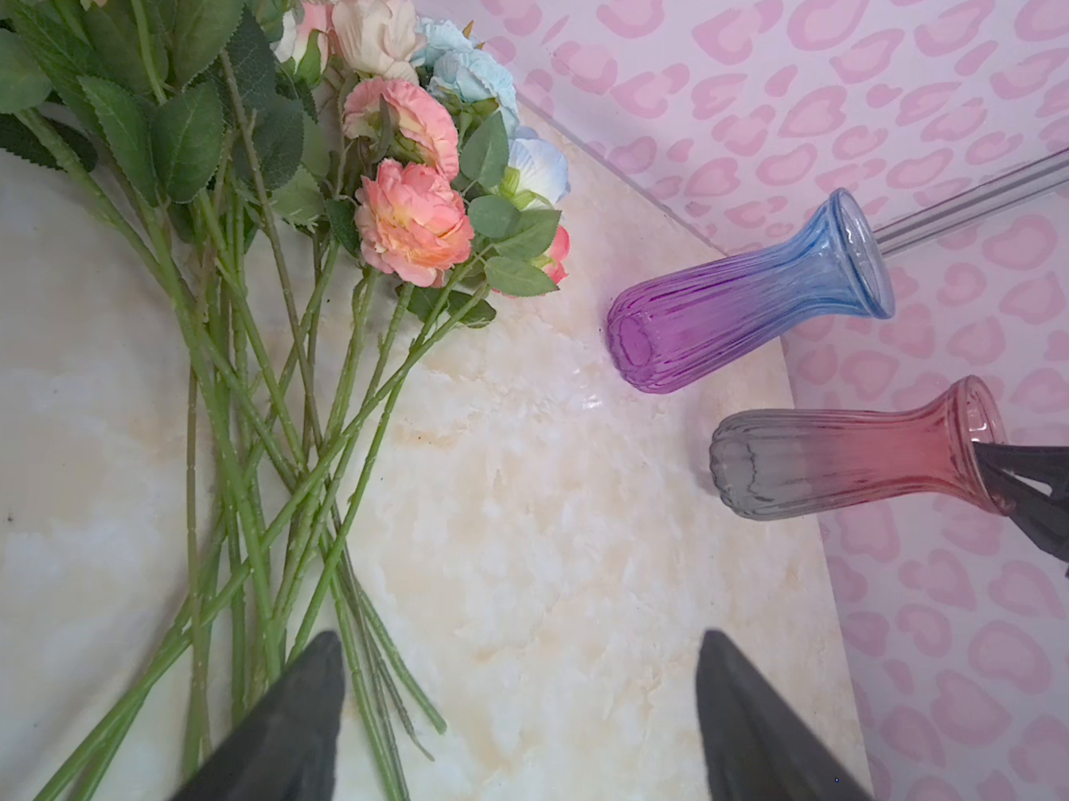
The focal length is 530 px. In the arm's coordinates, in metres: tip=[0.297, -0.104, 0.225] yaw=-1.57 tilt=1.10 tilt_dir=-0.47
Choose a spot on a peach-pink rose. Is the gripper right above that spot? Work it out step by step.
Peach-pink rose: pixel (411, 219)
Where the gripper would land: (197, 647)
Offset right in the image ~ 0.049 m
Offset up in the image ~ 0.202 m
Image right, in the arm's axes = (cos(yaw), sin(yaw)) = (cos(-1.57), sin(-1.57)) = (0.001, -1.000)
Image up, in the arm's axes = (-sin(yaw), cos(yaw)) = (1.000, 0.001)
Move = offset right * image right + offset up * image up = 0.049 * (0.001, -1.000) + 0.202 * (1.000, 0.001) = (0.202, -0.049) m
Target = tip + move = (0.297, -0.104) + (0.202, -0.049) = (0.499, -0.153) m
Distance to move = sqrt(0.202**2 + (-0.049)**2) = 0.208 m
Lined up (within 0.02 m)? 0.208 >= 0.02, so no
